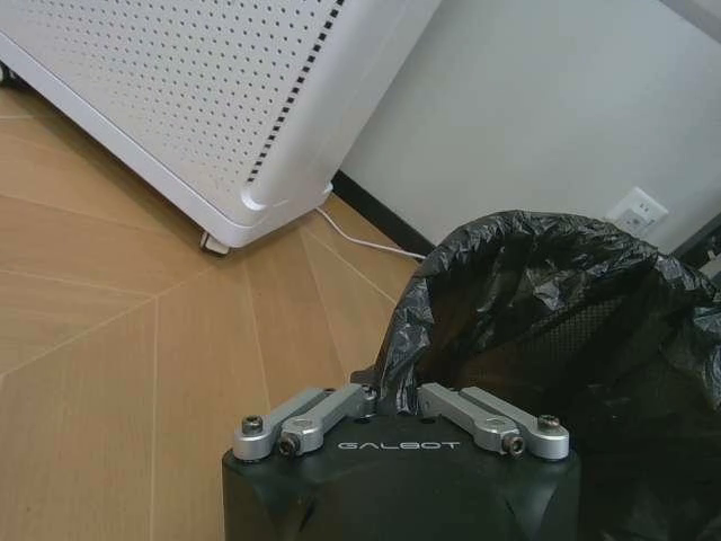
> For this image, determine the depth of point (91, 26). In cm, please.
61.1 centimeters.
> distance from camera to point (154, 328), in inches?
22.3 inches.
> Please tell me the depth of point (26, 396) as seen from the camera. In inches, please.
16.9 inches.
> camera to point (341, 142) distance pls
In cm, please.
76.2 centimeters.
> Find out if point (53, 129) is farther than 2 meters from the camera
No.
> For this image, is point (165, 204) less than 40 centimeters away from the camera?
No.
